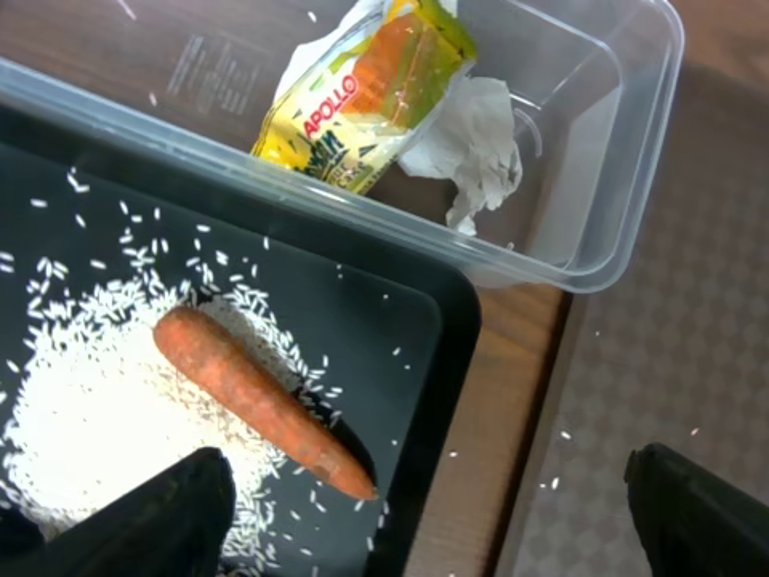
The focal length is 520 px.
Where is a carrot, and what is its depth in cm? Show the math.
Position in the image: (196, 343)
Endpoints: (165, 314), (354, 497)
Size in the image = sqrt((354 - 165)**2 + (497 - 314)**2) = 263 px
Physical size ~ 12.1 cm
Distance = focal length * physical size / size in the image = 520 * 12.1 / 263 = 23.9 cm
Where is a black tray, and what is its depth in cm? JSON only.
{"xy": [15, 151], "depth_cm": 24.8}
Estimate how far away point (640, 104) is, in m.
0.218
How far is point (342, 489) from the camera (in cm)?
24.8
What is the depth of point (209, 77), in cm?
26.9
